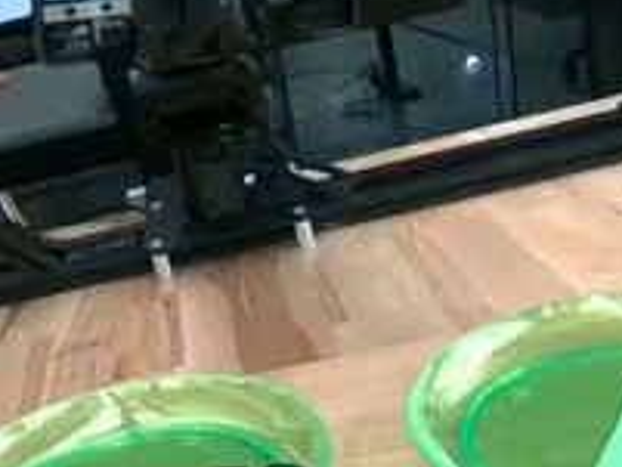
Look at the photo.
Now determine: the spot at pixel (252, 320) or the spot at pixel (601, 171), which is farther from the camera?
the spot at pixel (601, 171)
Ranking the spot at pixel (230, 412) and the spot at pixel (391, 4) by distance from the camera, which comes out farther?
the spot at pixel (391, 4)
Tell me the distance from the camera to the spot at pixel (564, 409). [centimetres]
about 36.7 centimeters
